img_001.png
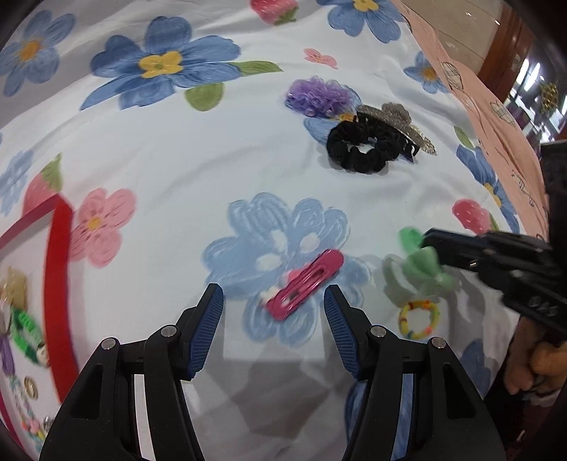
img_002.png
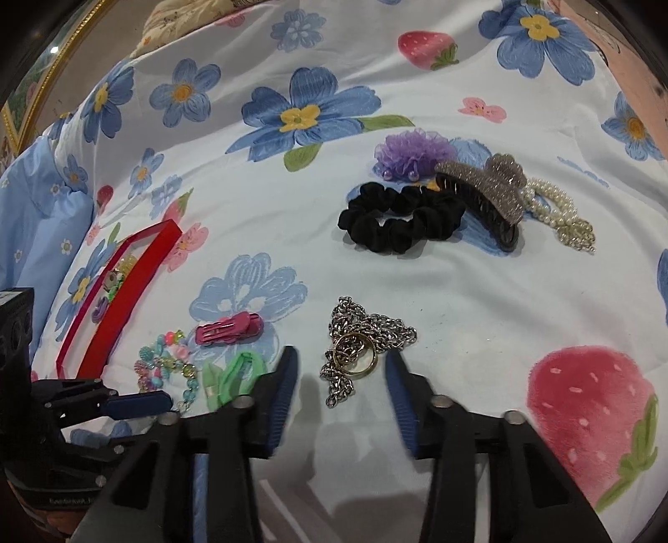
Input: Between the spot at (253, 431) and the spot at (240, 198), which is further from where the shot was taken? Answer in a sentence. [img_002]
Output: Measured from the camera, the farther of the spot at (240, 198) and the spot at (253, 431) is the spot at (240, 198).
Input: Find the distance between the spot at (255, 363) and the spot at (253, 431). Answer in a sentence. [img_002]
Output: The Euclidean distance from the spot at (255, 363) to the spot at (253, 431) measures 75 millimeters.
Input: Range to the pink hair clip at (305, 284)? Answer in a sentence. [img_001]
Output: The estimated depth of the pink hair clip at (305, 284) from the camera is 131 millimeters.
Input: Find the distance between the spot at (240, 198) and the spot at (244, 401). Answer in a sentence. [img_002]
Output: Going straight from the spot at (240, 198) to the spot at (244, 401) covers 272 millimeters.
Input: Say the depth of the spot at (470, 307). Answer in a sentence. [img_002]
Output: The spot at (470, 307) has a depth from the camera of 133 millimeters.
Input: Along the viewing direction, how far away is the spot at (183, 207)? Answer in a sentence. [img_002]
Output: The camera sees the spot at (183, 207) at a depth of 339 millimeters.
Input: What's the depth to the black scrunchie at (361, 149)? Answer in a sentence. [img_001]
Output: In camera coordinates, the black scrunchie at (361, 149) has a depth of 187 millimeters.
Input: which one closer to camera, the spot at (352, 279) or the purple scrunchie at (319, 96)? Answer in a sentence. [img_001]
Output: Comparing the spot at (352, 279) with the purple scrunchie at (319, 96), the nearer to the camera is the spot at (352, 279).
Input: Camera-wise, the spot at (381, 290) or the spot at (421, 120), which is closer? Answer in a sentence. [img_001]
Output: The nearer to the camera, of the spot at (381, 290) and the spot at (421, 120), is the spot at (381, 290).
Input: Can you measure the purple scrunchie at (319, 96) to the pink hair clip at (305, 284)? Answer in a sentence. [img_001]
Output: Measured point to point, the purple scrunchie at (319, 96) and the pink hair clip at (305, 284) are 216 millimeters apart.
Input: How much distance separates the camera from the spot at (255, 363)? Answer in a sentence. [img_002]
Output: The estimated depth of the spot at (255, 363) from the camera is 141 millimeters.
